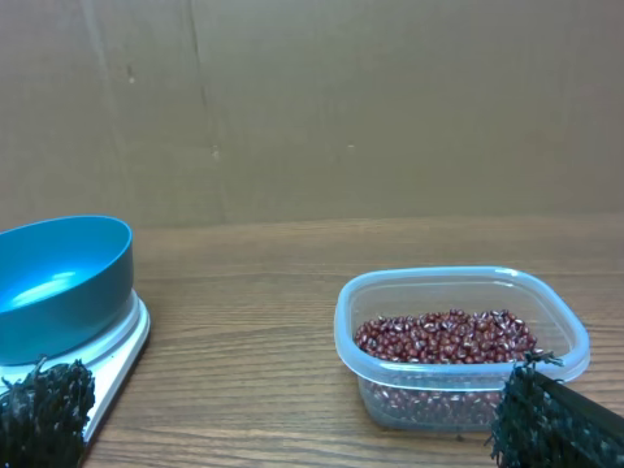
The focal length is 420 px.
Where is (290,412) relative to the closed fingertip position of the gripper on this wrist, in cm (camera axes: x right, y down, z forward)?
(-1.4, 10.1, 22.4)

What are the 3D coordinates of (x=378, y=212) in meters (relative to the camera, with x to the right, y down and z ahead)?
(0.098, -0.032, 0.626)

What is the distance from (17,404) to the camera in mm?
69

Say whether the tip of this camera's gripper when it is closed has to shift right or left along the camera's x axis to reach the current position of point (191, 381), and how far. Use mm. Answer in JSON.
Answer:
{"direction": "left", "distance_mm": 98}

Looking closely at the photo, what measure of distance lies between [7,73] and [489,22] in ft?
2.082

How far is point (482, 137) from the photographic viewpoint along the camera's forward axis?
0.567 m

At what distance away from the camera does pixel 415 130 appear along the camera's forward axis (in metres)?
0.568

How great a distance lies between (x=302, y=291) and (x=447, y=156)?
28.5 cm

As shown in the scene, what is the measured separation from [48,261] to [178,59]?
0.300m

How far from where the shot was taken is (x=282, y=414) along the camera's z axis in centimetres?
31.8

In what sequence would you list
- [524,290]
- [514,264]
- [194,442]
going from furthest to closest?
[514,264]
[524,290]
[194,442]

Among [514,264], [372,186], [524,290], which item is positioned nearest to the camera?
[524,290]

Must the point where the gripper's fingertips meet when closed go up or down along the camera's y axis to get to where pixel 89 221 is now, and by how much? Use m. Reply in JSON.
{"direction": "up", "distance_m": 0.047}

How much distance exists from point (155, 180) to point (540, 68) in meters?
0.539

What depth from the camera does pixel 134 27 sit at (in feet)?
1.737

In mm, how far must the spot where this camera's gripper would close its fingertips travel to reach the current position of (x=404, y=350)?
227

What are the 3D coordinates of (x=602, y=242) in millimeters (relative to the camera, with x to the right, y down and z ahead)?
(352, 10, 518)

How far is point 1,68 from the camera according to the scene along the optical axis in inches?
22.07

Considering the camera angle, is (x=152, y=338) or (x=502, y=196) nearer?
(x=152, y=338)

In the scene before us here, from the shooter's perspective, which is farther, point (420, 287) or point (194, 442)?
point (420, 287)

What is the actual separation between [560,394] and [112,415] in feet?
1.106

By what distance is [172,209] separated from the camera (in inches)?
25.35

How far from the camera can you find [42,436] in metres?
0.076

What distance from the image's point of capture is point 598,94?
1.754ft

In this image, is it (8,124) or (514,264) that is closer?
(514,264)

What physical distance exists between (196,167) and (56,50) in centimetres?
23.5

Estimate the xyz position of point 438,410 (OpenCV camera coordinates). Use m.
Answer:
(0.080, 0.112, 0.270)
